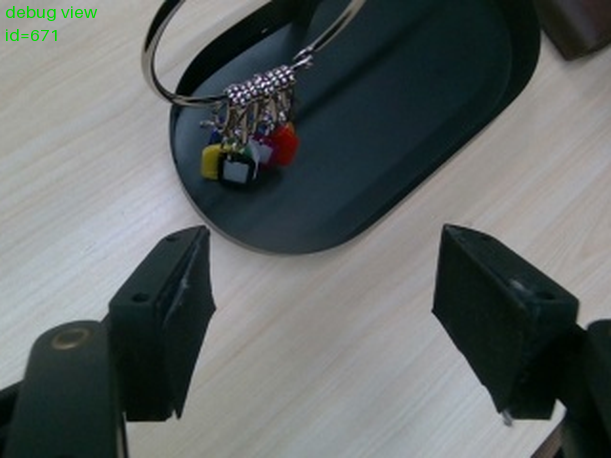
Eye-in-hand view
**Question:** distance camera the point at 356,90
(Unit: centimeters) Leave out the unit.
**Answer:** 30.3

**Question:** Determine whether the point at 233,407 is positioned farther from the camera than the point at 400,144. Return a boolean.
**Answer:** false

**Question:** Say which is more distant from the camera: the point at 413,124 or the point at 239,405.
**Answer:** point at 413,124

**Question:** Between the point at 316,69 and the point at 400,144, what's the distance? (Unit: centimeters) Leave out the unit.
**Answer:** 8.1

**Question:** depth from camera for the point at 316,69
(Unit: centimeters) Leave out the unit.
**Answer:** 29.8

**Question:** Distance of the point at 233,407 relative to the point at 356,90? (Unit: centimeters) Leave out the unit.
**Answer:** 23.2

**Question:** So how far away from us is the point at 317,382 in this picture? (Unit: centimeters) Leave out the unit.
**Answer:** 27.1

